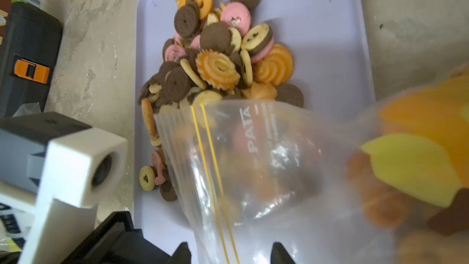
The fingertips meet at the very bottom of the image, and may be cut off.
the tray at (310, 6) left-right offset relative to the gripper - 7.2 cm right
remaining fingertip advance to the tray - 14.7 cm
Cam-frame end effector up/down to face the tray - up
